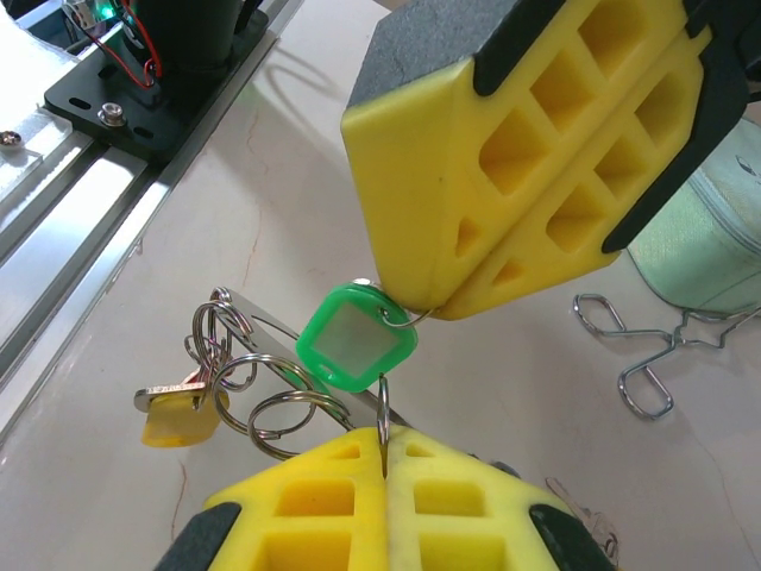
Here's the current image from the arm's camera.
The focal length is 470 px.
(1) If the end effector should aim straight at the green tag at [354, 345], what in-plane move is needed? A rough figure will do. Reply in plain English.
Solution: In the wrist camera view, aligning the jaws with the green tag at [354, 345] takes a move of 6 mm left and 18 mm up.
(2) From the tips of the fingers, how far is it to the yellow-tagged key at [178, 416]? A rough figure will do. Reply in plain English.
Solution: The straight-line distance between the gripper tips and the yellow-tagged key at [178, 416] is 82 mm.
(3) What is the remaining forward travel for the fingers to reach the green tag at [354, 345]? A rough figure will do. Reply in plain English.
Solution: Along where the gripper points, the separation between its tips and the green tag at [354, 345] is 12 mm.
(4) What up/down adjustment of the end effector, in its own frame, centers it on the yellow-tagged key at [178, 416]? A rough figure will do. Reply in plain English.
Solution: The TCP, moving up or down in the tool frame to center on the yellow-tagged key at [178, 416], needs to go 30 mm down.
